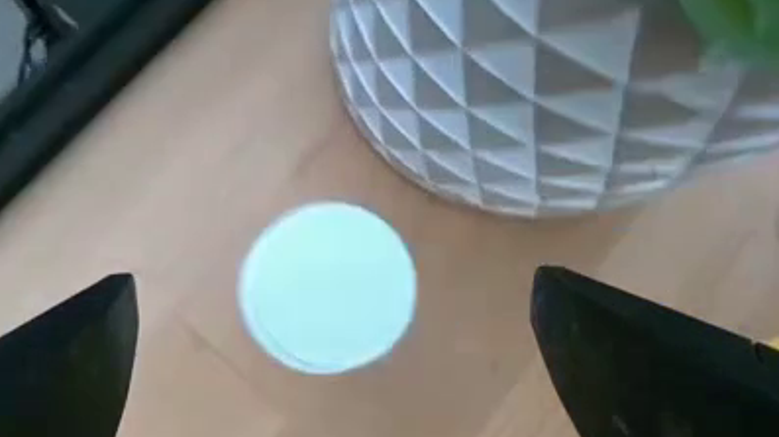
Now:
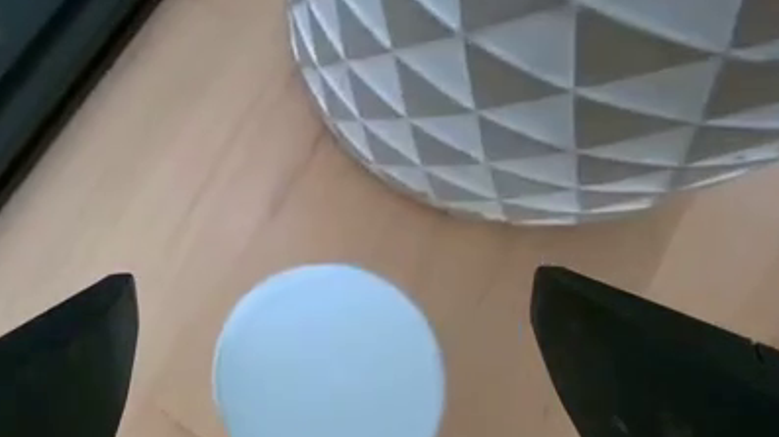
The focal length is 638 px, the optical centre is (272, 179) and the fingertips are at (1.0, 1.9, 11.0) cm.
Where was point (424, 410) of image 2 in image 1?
[394, 320]
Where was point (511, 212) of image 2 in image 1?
[486, 196]
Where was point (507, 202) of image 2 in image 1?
[484, 187]
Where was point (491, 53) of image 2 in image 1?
[480, 65]
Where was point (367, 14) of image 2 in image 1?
[396, 24]
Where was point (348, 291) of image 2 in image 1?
[353, 227]
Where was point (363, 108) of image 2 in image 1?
[382, 98]
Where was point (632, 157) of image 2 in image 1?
[575, 157]
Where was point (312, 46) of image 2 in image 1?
[349, 43]
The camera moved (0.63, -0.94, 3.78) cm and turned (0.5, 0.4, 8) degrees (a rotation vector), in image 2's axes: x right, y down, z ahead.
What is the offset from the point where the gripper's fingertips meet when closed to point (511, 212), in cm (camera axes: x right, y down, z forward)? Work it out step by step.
Same point in image 1: (486, 196)
Lens distortion: small
With the camera's turn undone = (486, 196) rotated by (-0.5, -0.4, -8) degrees = (482, 172)
Shift in y = 172 - 212 = -40 px
Pixels from centre = 172 - 179 = -7 px
Depth = (focal length * move down - pixels from centre * move ahead) / shift = (638 * (-0.94) - (-7) * 3.78) / (-40) = (-599.72 - (-26.46)) / (-40) = -573.26 / (-40) = 14.3 cm
Right of the camera = (x - centre x) * depth / focal length = (511 - 272) * 14.3 / 638 = 5.4 cm
Down from the camera = (y - centre y) * depth / focal length = (212 - 179) * 14.3 / 638 = 0.7 cm
Offset = (right, down, depth) - fingertips = (5.4, 0.7, 14.3) - (1.0, 1.9, 11.0) = (4.4, -1.2, 3.3) cm
Between the fingers? no
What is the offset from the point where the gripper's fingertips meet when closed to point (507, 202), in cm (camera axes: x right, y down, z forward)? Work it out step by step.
Same point in image 1: (484, 187)
Lens distortion: small
With the camera's turn undone = (484, 187) rotated by (-0.5, -0.4, -8) degrees = (479, 163)
Shift in y = 163 - 202 = -39 px
Pixels from centre = 163 - 179 = -16 px
Depth = (focal length * move down - pixels from centre * move ahead) / shift = (638 * (-0.94) - (-16) * 3.78) / (-39) = (-599.72 - (-60.48)) / (-39) = -539.24 / (-39) = 13.8 cm
Right of the camera = (x - centre x) * depth / focal length = (507 - 272) * 13.8 / 638 = 5.1 cm
Down from the camera = (y - centre y) * depth / focal length = (202 - 179) * 13.8 / 638 = 0.5 cm
Offset = (right, down, depth) - fingertips = (5.1, 0.5, 13.8) - (1.0, 1.9, 11.0) = (4.1, -1.4, 2.8) cm
Between the fingers? no
